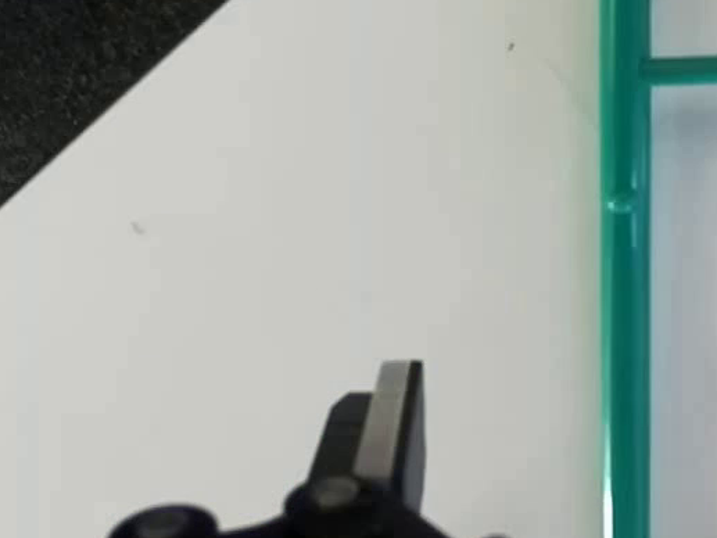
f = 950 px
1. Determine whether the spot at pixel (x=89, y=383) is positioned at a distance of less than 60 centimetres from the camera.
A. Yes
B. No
A
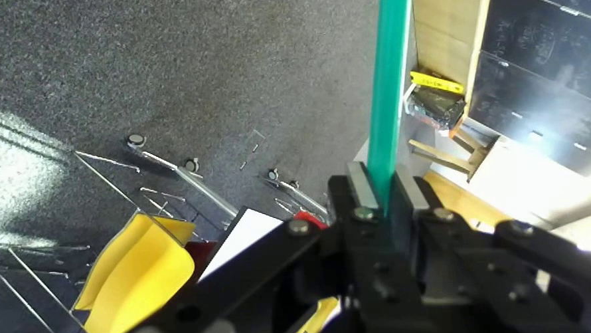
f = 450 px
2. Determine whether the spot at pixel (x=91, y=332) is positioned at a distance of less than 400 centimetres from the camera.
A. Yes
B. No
A
